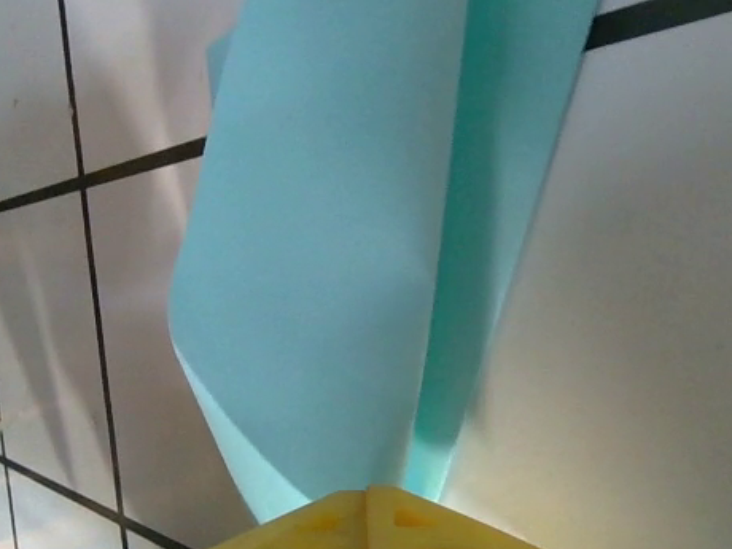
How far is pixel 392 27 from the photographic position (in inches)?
3.20

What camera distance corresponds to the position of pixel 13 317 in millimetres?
224

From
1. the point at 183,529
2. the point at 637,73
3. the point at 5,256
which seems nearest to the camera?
the point at 637,73

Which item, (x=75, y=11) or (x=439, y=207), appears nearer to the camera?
(x=439, y=207)

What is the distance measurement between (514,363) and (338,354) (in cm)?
2.6

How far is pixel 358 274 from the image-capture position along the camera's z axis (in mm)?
87

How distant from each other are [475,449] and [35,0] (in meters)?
0.182

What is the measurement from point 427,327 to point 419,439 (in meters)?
0.027

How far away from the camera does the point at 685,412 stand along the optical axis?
0.077m

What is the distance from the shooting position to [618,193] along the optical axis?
80 mm

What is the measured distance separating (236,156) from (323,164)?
0.055 ft

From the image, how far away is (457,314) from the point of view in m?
0.097

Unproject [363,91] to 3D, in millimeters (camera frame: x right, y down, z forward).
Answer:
(0, -24, 84)

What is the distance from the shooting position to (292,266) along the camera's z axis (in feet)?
0.304

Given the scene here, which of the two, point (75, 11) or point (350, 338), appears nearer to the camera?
point (350, 338)

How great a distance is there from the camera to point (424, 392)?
102 millimetres

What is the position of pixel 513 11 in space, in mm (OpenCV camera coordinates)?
(20, -36, 86)

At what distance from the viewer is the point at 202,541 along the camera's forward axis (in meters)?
0.154

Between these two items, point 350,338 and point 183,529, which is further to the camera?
point 183,529

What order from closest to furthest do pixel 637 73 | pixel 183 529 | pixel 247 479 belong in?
pixel 637 73
pixel 247 479
pixel 183 529

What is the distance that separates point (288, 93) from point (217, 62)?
0.162 feet

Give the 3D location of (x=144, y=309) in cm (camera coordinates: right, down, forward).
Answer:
(-5.7, 0.9, 16.1)

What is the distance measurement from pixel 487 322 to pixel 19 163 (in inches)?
7.06
